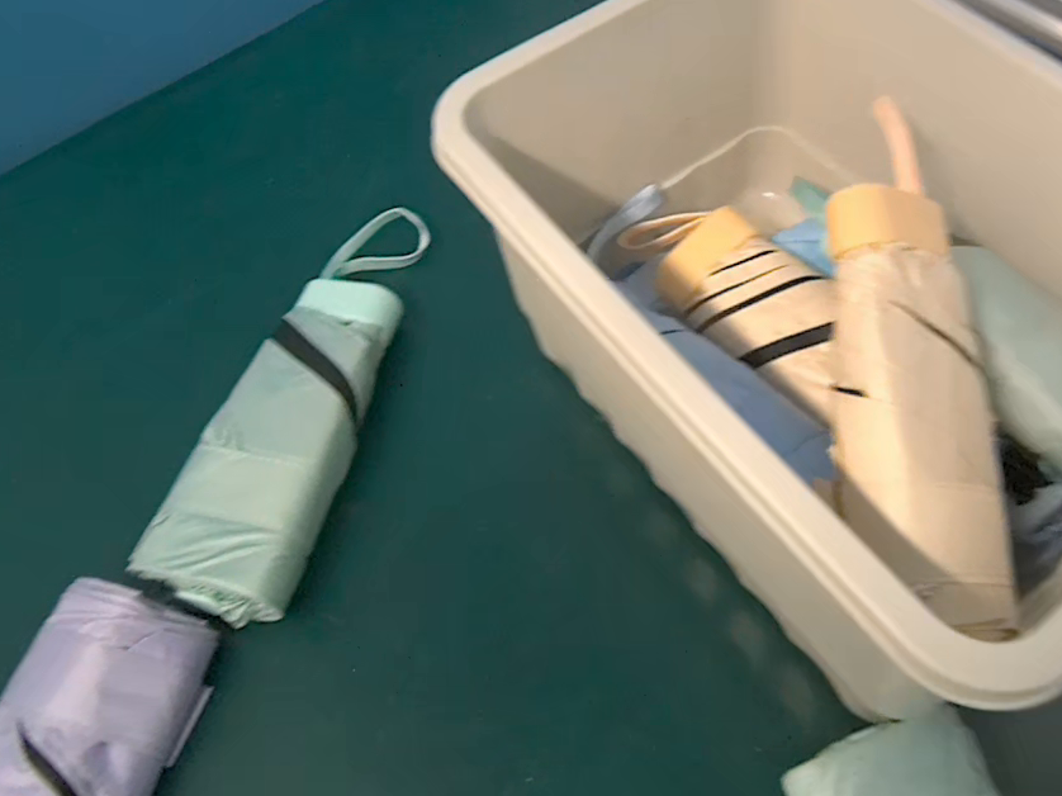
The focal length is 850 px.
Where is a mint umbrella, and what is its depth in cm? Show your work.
Pixel: (269, 463)
Edge pixels: (240, 379), (357, 438)
Span in the image = sqrt((357 - 240)**2 + (438 - 379)**2) = 131 px
Real span ~ 6.5 cm
Distance from the camera = focal length * real span / span in the image = 850 * 6.5 / 131 = 42.2 cm
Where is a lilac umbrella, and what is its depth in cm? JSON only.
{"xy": [46, 791], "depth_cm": 31.1}
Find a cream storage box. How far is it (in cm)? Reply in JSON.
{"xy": [863, 611], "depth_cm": 24.1}
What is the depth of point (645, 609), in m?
0.381
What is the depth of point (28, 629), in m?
0.384
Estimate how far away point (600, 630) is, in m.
0.377
